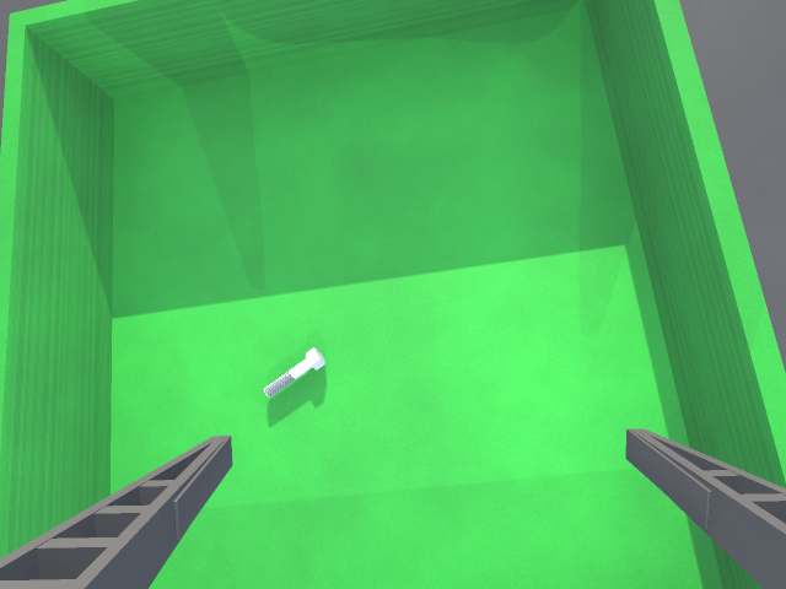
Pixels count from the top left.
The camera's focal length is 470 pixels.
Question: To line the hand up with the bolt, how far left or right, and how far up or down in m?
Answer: left by 0.042 and up by 0.009

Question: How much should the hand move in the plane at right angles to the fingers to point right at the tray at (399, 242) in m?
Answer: left by 0.006 and up by 0.053

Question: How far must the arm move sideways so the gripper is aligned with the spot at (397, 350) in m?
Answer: left by 0.008

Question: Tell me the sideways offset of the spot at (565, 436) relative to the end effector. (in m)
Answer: right by 0.046

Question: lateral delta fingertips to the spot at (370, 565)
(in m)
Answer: left by 0.016

